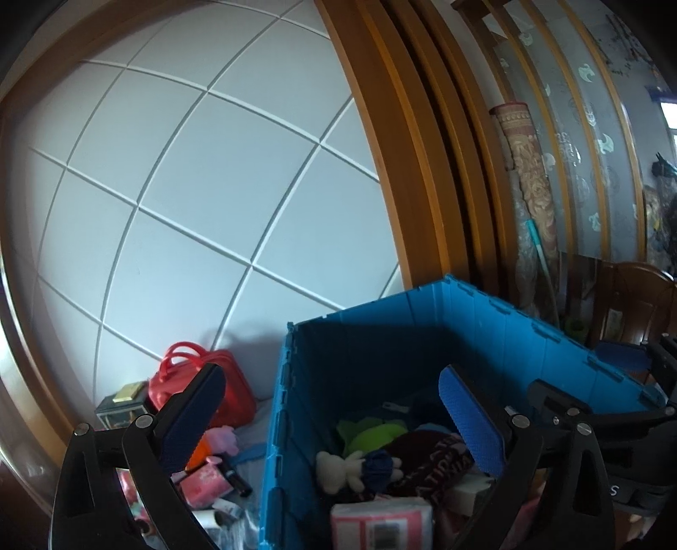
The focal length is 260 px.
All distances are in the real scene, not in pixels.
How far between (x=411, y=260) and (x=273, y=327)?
464mm

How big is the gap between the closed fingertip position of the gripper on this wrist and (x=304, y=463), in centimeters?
21.9

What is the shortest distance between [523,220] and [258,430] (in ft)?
3.899

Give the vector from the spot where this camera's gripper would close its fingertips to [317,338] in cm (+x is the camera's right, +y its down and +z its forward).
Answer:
(-3.8, 7.9, 46.1)

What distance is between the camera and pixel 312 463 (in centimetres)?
27.5

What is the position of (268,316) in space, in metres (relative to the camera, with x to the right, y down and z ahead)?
(-0.200, 0.085, 0.775)

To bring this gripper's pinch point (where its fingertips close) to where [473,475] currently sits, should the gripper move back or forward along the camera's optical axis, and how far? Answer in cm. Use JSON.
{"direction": "forward", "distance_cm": 12.3}

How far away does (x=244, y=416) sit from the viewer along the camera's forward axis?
2.152ft

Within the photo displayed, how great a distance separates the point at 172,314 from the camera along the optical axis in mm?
693

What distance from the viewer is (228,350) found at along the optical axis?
2.367ft

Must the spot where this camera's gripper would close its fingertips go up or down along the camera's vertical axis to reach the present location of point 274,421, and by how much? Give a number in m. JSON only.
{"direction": "down", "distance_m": 0.124}

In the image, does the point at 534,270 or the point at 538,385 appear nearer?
the point at 538,385

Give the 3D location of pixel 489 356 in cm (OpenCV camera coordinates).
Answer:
(30.5, 13.3, 43.4)

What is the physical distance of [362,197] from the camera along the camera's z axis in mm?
773

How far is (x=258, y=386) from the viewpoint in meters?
0.811

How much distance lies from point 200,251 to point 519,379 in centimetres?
82.4

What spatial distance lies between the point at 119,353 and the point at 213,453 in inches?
19.95

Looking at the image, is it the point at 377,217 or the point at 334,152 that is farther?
the point at 377,217

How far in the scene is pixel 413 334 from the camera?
61.1 centimetres

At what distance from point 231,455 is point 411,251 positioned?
75.6 centimetres

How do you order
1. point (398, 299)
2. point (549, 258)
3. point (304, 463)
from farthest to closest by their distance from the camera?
1. point (549, 258)
2. point (398, 299)
3. point (304, 463)

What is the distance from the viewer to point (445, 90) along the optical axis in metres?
0.602

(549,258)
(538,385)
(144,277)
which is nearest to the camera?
(538,385)

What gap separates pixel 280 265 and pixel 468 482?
2.276 feet

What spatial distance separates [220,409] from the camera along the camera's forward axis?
0.615 metres

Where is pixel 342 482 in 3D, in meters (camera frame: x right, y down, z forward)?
(0.011, 0.231, 0.249)

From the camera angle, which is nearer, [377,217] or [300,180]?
[300,180]
